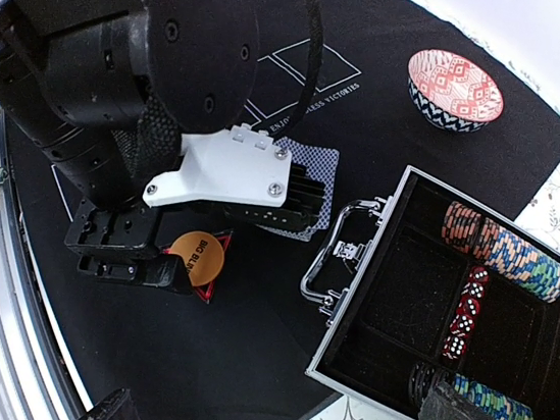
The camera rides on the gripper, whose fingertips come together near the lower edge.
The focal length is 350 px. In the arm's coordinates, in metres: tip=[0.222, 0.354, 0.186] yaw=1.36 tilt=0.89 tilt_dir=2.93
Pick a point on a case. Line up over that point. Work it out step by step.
Case: pixel (389, 320)
Going straight down, the gripper lands at: (281, 398)
Gap right in the image ≈ 0.090 m
Gap up in the image ≈ 0.057 m
Image right, in the arm's axes = (cos(yaw), sin(yaw)) = (cos(1.36), sin(1.36)) = (0.209, 0.978)
Image up, in the arm's axes = (-sin(yaw), cos(yaw)) = (-0.978, 0.209)
Move = gap right · image right + gap up · image up = 0.090 · (0.209, 0.978) + 0.057 · (-0.978, 0.209) = (-0.037, 0.100) m
New position = tip + move = (0.222, 0.354) + (-0.037, 0.100) = (0.185, 0.454) m
Distance to move = √((-0.037)² + 0.100²) = 0.107 m
Lined up before the move (within 0.02 m)? 0.107 ≥ 0.02, so no
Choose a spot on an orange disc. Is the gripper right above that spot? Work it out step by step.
Orange disc: pixel (200, 250)
Going straight down, the gripper lands at: (281, 398)
Gap right in the image ≈ -0.065 m
Gap up in the image ≈ 0.120 m
Image right, in the arm's axes = (cos(yaw), sin(yaw)) = (cos(1.36), sin(1.36)) = (0.209, 0.978)
Image up, in the arm's axes = (-sin(yaw), cos(yaw)) = (-0.978, 0.209)
Move = gap right · image right + gap up · image up = -0.065 · (0.209, 0.978) + 0.120 · (-0.978, 0.209) = (-0.131, -0.038) m
New position = tip + move = (0.222, 0.354) + (-0.131, -0.038) = (0.091, 0.316) m
Distance to move = √((-0.131)² + (-0.038)²) = 0.136 m
Lined up (within 0.02 m)? 0.136 ≥ 0.02, so no
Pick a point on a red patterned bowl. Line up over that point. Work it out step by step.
Red patterned bowl: pixel (456, 96)
Going straight down, the gripper lands at: (281, 398)
Gap right in the image ≈ 0.226 m
Gap up in the image ≈ 0.314 m
Image right, in the arm's axes = (cos(yaw), sin(yaw)) = (cos(1.36), sin(1.36)) = (0.209, 0.978)
Image up, in the arm's axes = (-sin(yaw), cos(yaw)) = (-0.978, 0.209)
Move = gap right · image right + gap up · image up = 0.226 · (0.209, 0.978) + 0.314 · (-0.978, 0.209) = (-0.260, 0.287) m
New position = tip + move = (0.222, 0.354) + (-0.260, 0.287) = (-0.038, 0.641) m
Distance to move = √((-0.260)² + 0.287²) = 0.387 m
Lined up before the move (within 0.02 m)? 0.387 ≥ 0.02, so no
